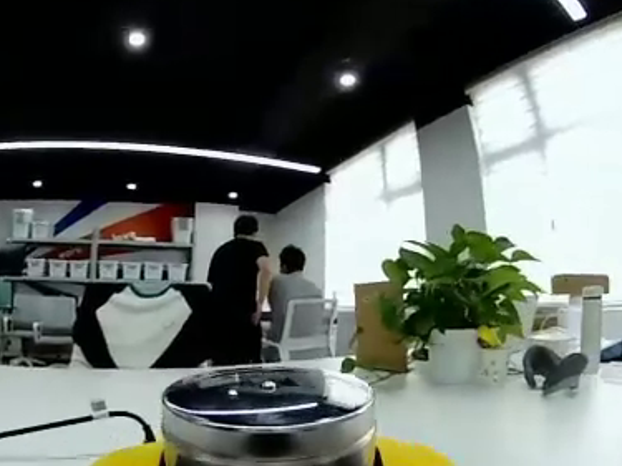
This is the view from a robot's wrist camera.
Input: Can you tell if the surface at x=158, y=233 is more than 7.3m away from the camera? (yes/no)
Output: No.
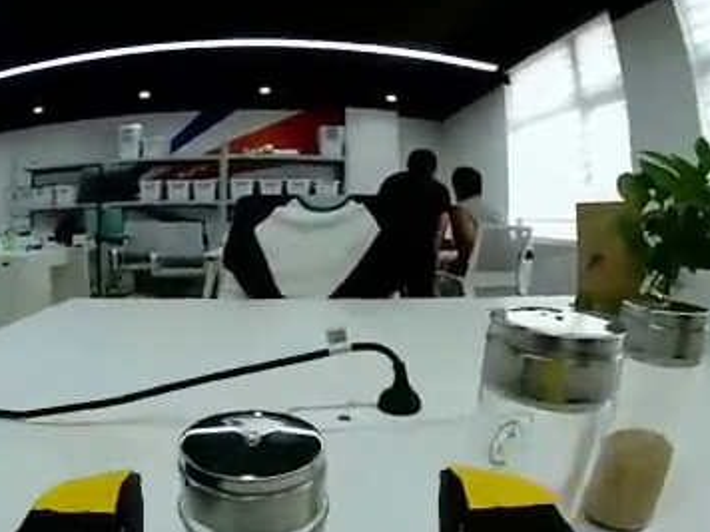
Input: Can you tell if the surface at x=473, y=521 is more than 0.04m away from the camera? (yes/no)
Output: Yes.
